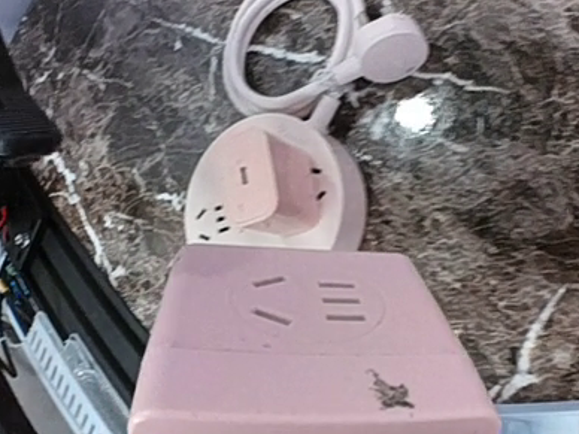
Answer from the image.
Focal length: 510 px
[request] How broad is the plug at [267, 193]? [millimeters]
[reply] About 36 millimeters.
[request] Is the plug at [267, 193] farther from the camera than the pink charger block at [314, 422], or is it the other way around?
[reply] The plug is the more distant one.
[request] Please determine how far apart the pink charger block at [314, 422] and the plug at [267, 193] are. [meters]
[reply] Approximately 0.146 meters.
